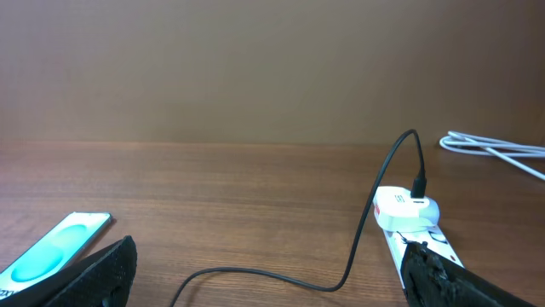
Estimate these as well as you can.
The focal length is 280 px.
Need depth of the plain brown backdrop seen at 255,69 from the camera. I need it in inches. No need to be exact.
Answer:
Roughly 23 inches
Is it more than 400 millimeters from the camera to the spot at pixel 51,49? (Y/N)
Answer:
Y
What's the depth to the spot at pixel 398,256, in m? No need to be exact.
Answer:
Roughly 0.32 meters
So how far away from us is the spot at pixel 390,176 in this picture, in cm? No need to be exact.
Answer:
Roughly 50 centimeters
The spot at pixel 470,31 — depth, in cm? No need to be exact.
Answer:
Roughly 52 centimeters
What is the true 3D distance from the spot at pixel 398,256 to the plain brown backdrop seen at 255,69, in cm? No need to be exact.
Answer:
Roughly 44 centimeters
